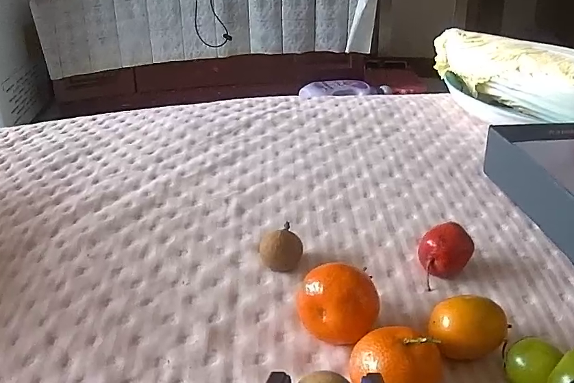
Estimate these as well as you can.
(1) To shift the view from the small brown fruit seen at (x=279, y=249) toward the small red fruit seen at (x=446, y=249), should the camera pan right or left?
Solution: Right
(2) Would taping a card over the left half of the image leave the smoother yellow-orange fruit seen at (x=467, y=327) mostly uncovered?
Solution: Yes
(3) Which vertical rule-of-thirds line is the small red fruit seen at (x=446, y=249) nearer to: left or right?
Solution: Right
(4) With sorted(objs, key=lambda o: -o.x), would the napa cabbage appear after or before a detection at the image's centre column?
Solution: Before
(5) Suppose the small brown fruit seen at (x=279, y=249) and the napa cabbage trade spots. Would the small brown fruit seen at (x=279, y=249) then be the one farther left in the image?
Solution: No
